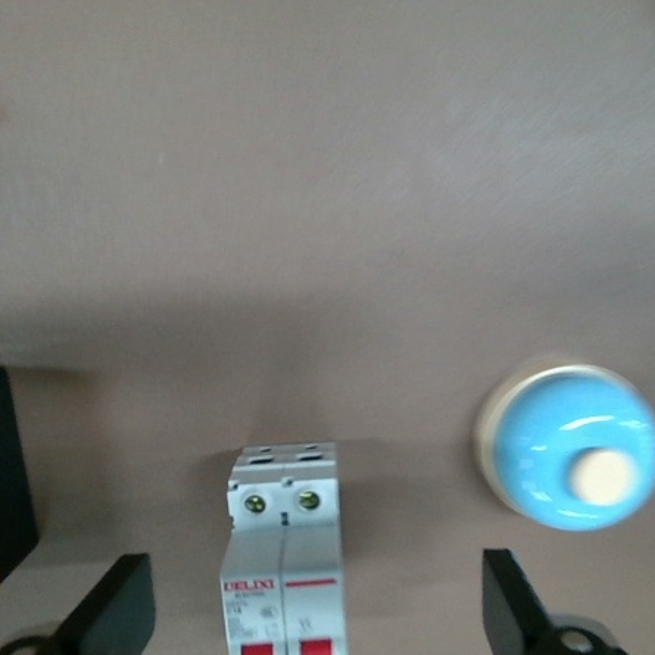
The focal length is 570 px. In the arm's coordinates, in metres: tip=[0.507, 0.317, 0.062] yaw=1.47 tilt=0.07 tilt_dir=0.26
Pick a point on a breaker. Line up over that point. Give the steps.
Breaker: pixel (281, 570)
Going straight down, the gripper lands at: (318, 552)
Gap right in the picture: about -0.011 m
Gap up in the picture: about -0.003 m
Picture right, in the arm's axes = (cos(yaw), sin(yaw)) = (cos(1.47), sin(1.47)) = (0.101, 0.995)
Picture up, in the arm's axes = (-sin(yaw), cos(yaw)) = (-0.995, 0.101)
Move = gap right * picture right + gap up * picture up = -0.011 * (0.101, 0.995) + (-0.003) * (-0.995, 0.101) = (0.002, -0.011) m
New position = tip + move = (0.507, 0.317) + (0.002, -0.011) = (0.509, 0.306) m
Distance to move = sqrt(0.002^2 + (-0.011)^2) = 0.011 m
Lined up before the move (within 0.02 m)? 0.011 < 0.02, so yes
